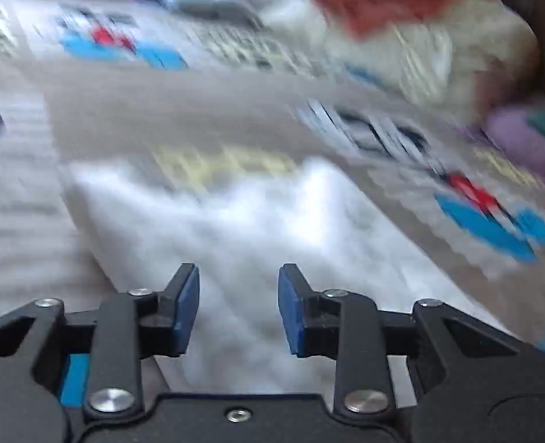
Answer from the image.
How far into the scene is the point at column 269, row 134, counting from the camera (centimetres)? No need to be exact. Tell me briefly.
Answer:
I'd say 47cm.
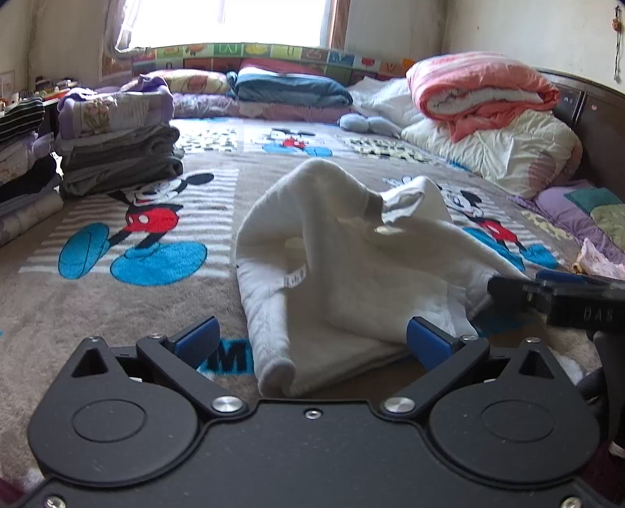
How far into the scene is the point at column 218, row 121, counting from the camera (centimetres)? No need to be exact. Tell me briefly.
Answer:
I'd say 107cm.
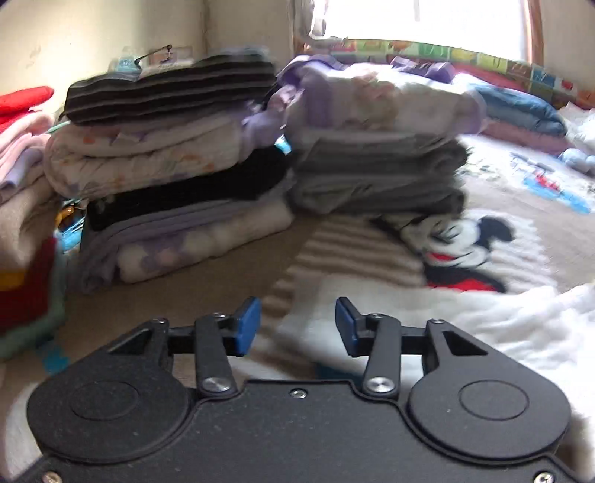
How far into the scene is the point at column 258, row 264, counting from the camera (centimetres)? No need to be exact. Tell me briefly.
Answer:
I'd say 26cm.
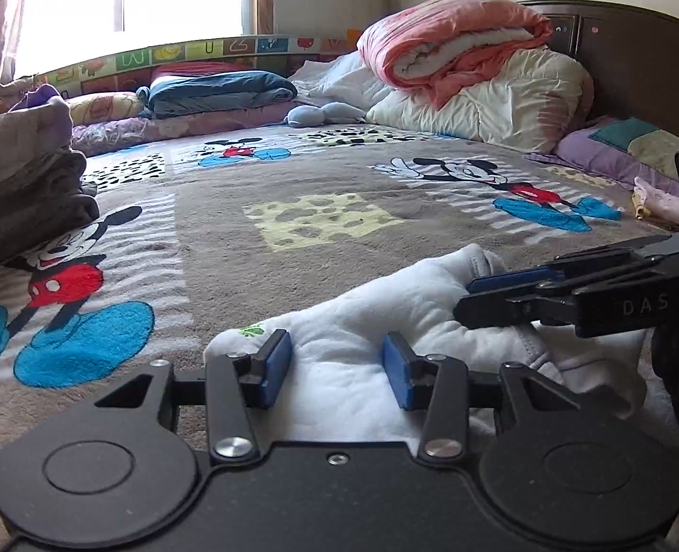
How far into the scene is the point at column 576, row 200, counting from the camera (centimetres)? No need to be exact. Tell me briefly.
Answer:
I'd say 44cm.
